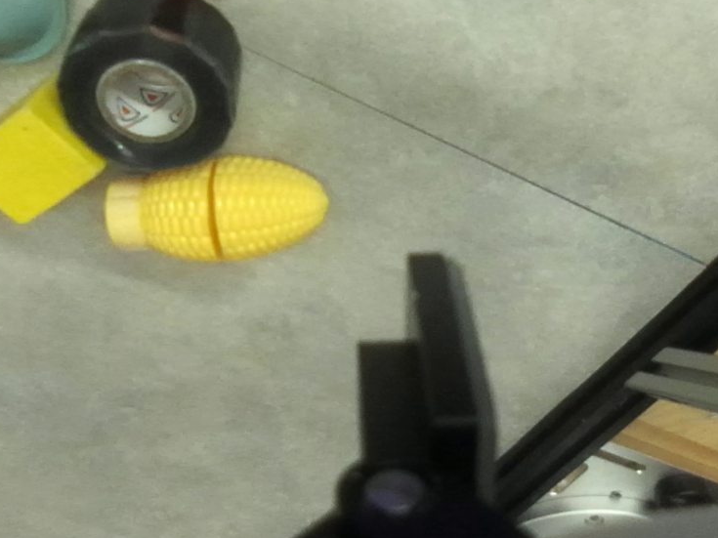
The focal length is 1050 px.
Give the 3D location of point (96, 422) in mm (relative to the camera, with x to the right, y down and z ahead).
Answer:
(-123, 72, 496)

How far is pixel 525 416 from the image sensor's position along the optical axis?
0.486 meters

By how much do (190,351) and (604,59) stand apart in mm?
218

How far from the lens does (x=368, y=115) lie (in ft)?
1.222

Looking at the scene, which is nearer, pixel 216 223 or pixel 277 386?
pixel 216 223

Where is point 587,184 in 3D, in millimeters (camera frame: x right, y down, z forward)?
(85, -32, 390)

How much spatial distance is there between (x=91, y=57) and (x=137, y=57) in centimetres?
1.5

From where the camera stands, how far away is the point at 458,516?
10.2 centimetres

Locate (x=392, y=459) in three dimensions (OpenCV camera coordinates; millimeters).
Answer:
(4, 20, 113)

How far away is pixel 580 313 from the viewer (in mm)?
437

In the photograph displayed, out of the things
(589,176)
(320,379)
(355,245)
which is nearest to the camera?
(589,176)

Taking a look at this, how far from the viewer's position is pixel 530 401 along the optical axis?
0.477 m

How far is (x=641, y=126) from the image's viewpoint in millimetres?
372

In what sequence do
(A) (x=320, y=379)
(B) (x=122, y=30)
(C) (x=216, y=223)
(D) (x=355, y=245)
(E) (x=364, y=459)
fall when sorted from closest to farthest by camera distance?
(E) (x=364, y=459)
(B) (x=122, y=30)
(C) (x=216, y=223)
(D) (x=355, y=245)
(A) (x=320, y=379)

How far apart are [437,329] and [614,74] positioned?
0.256 m

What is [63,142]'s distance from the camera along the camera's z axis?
1.140ft

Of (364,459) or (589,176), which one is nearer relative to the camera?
(364,459)

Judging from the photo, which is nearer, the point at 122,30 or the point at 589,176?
the point at 122,30

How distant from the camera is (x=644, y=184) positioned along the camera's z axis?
0.389m

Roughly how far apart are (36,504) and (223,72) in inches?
12.19

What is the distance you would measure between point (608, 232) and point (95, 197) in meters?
0.197

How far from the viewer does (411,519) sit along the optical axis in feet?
0.335

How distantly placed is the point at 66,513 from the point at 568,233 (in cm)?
30.7
